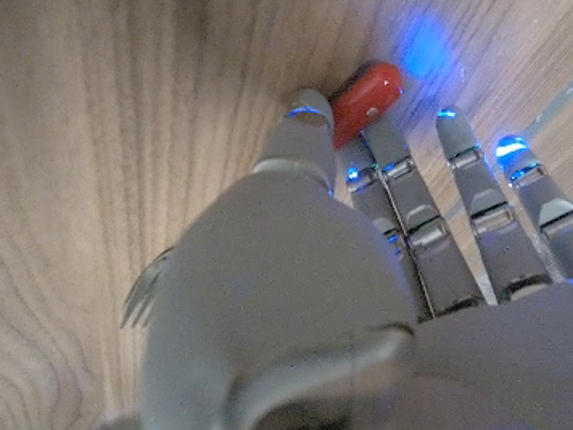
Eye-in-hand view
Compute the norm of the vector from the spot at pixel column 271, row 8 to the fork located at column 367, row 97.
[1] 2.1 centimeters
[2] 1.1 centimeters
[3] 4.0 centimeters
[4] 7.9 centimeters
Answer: [3]
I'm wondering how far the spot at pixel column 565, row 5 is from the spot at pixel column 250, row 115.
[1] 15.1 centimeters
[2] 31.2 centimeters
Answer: [1]
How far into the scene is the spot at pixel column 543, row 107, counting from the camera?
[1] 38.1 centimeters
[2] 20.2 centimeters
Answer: [2]
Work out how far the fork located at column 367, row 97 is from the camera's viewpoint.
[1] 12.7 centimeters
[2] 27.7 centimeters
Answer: [1]
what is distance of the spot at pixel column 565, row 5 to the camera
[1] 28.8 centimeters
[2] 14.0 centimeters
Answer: [2]
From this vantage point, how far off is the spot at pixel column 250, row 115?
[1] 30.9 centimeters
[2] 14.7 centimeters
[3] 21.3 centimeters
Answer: [2]
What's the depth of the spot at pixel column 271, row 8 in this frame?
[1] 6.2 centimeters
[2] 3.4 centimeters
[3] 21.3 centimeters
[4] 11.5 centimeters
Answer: [4]
